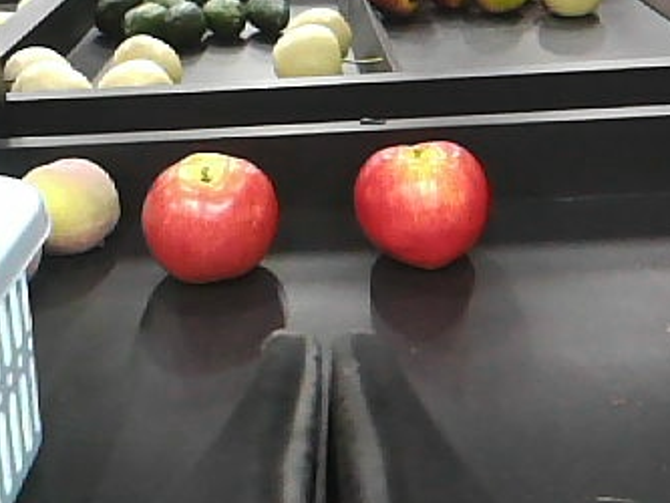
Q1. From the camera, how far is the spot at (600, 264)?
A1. 0.722 metres.

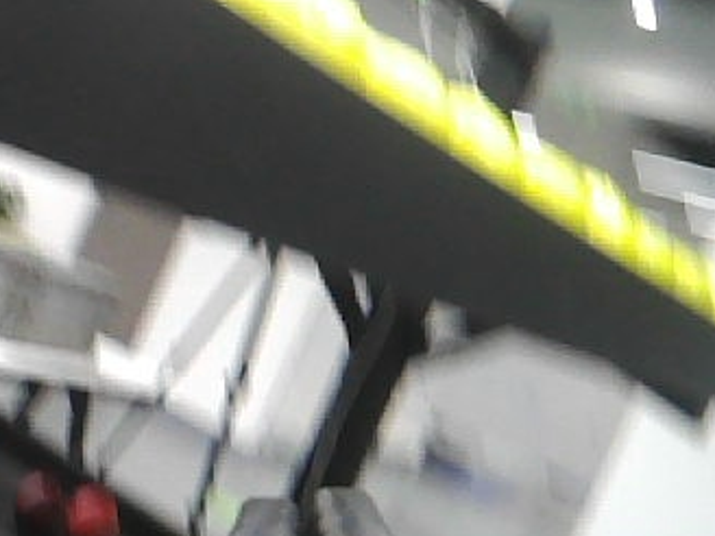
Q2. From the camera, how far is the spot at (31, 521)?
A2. 1.600 metres.

